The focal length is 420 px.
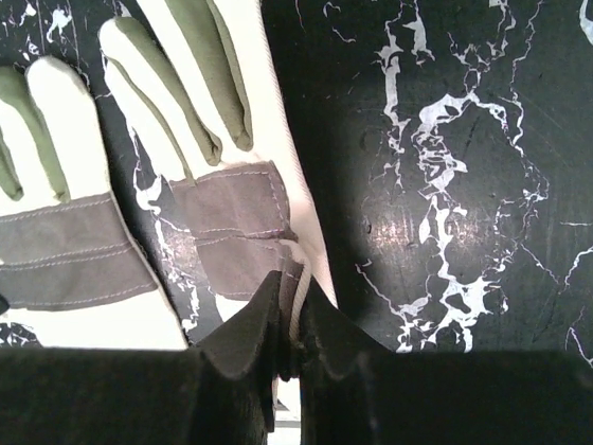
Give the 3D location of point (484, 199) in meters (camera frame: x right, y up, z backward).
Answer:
(0.105, 0.013, -0.230)

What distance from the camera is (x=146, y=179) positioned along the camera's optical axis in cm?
26.4

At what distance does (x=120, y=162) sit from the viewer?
0.263 metres

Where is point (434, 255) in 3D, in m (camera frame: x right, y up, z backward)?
(0.083, -0.020, -0.249)

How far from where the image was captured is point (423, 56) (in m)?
0.207

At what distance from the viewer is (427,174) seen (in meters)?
0.231

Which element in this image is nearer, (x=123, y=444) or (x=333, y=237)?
(x=123, y=444)

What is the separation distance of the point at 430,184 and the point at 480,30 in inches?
3.17

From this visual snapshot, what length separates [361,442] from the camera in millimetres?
33

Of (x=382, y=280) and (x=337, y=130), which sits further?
(x=382, y=280)

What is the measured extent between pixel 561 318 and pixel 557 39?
0.527ft

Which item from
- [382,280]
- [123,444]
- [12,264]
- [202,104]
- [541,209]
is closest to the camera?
[123,444]

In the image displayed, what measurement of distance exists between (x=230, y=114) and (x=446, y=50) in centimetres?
11.1

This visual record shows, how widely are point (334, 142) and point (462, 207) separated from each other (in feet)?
0.267

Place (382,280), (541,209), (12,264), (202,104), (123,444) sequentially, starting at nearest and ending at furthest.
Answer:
(123,444) → (202,104) → (541,209) → (382,280) → (12,264)

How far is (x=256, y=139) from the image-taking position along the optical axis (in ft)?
0.625

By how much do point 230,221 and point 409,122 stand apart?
0.110 meters

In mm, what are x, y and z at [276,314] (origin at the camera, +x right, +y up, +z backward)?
(-5, -23, -107)

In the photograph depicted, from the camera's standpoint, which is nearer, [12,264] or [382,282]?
[382,282]

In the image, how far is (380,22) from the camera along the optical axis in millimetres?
205

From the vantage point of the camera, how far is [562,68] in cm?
19.8

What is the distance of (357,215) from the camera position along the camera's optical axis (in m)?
0.248

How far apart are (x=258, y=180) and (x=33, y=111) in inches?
6.11
